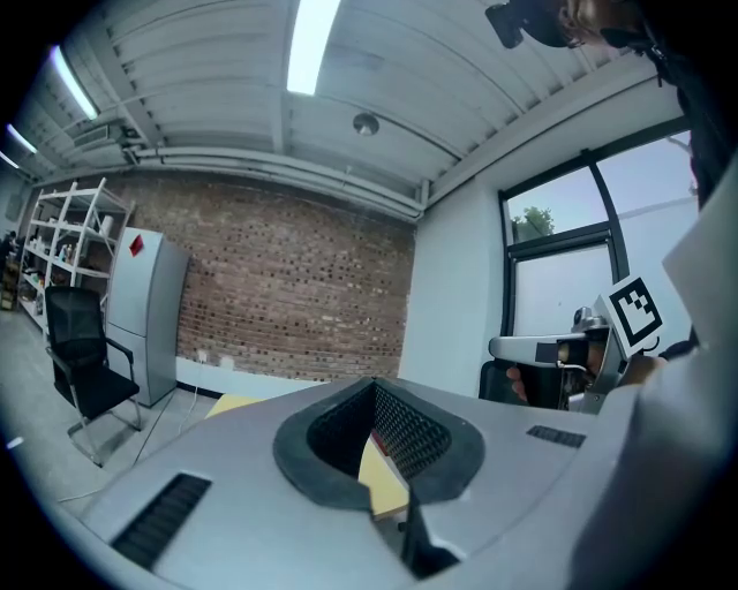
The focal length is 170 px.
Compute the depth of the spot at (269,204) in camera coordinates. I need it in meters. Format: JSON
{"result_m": 1.616}
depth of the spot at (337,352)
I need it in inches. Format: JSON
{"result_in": 72.0}
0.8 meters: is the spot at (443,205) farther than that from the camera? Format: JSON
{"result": true}
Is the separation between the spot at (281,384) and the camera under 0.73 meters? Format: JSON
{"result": false}
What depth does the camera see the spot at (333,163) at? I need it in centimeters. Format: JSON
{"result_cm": 169.6}
